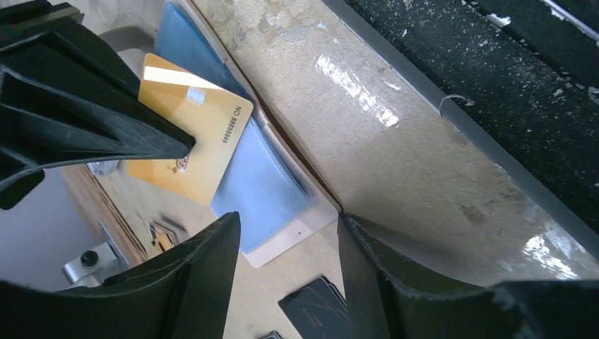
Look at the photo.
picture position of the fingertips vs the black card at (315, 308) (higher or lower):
Higher
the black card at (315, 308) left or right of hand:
Right
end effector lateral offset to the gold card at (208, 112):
Left: 4.1 cm
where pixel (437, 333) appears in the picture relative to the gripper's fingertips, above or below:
Below
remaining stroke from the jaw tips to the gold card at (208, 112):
4.6 cm
